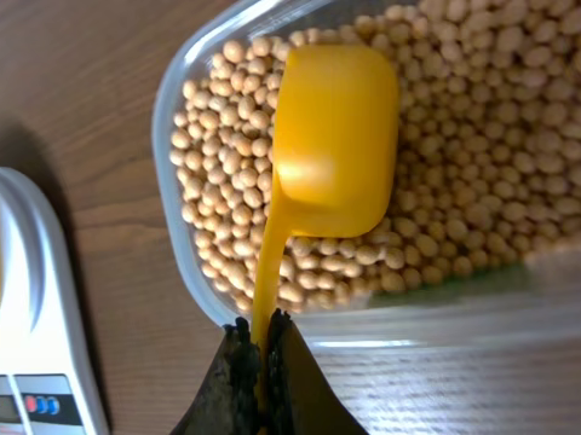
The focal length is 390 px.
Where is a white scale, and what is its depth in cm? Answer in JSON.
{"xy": [23, 363], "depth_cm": 28.7}
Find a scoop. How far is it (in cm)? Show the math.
Position in the image: (338, 104)
Edge pixels: (272, 195), (385, 209)
Size in pixels = sqrt((385 - 272)^2 + (209 - 195)^2) = 114 px
True size: about 3.4 cm
Distance from the camera = focal length * true size / size in pixels = 390 * 3.4 / 114 = 11.6 cm
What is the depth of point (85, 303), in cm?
28.4
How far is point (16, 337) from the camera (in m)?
0.273
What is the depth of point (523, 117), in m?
0.122
